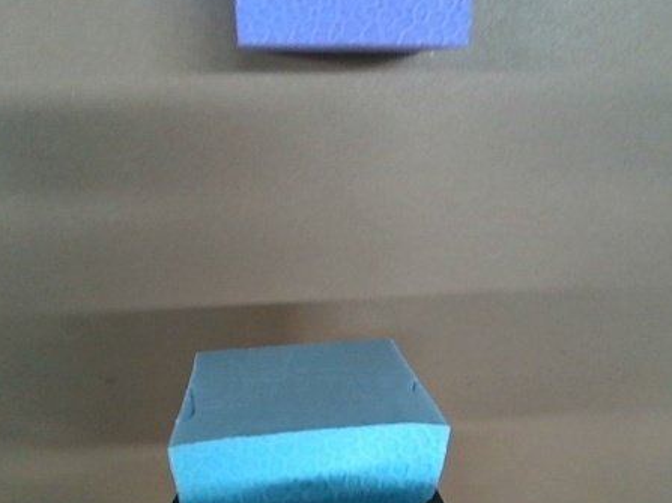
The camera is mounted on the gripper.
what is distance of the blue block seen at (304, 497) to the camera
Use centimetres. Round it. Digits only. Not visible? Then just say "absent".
12
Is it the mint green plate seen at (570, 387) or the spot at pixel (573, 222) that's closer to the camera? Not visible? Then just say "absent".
absent
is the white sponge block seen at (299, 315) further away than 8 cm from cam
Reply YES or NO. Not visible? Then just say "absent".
absent
